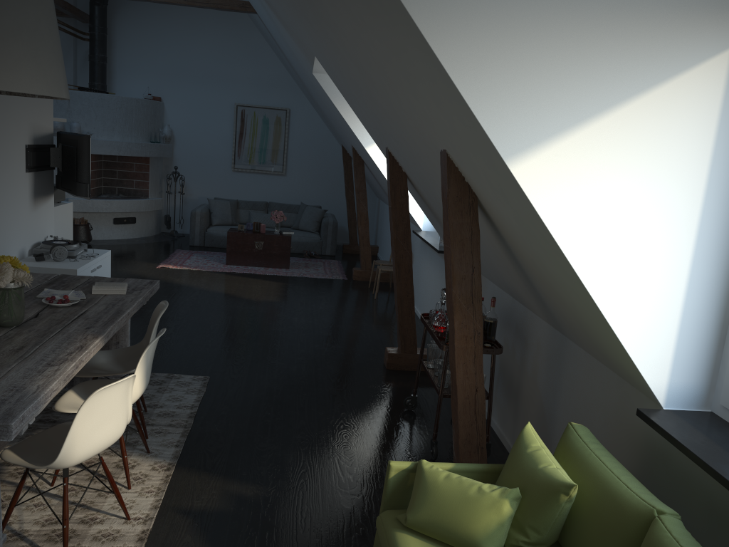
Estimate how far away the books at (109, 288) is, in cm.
414.6
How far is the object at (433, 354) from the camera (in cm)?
435.3
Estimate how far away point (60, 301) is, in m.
3.722
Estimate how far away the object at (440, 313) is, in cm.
411.4
